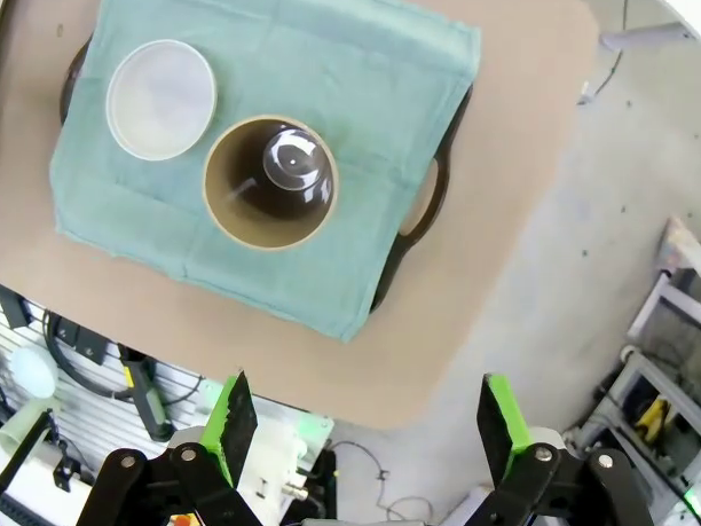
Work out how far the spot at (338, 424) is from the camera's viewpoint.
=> The spot at (338, 424) sits about 1612 mm away.
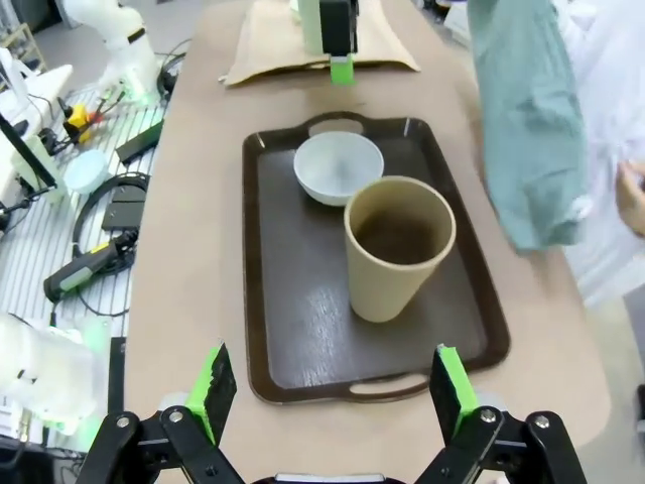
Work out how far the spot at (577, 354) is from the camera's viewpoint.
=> The spot at (577, 354) sits about 374 mm away.
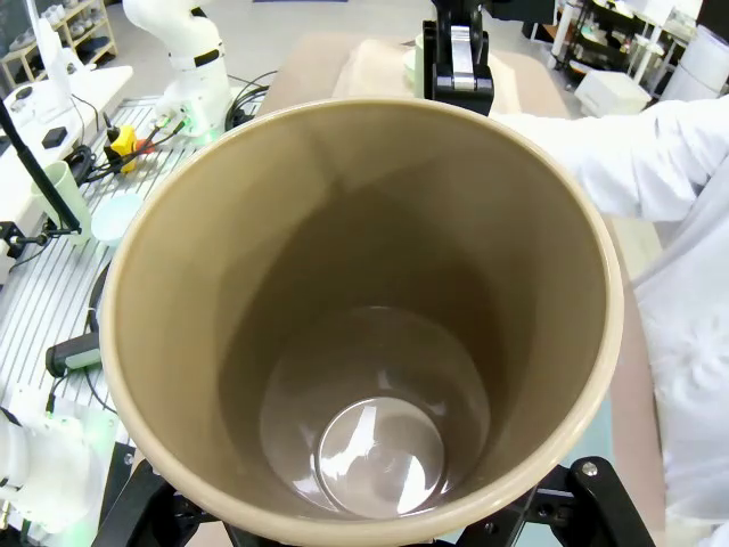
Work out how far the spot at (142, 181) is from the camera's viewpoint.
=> The spot at (142, 181) sits about 773 mm away.
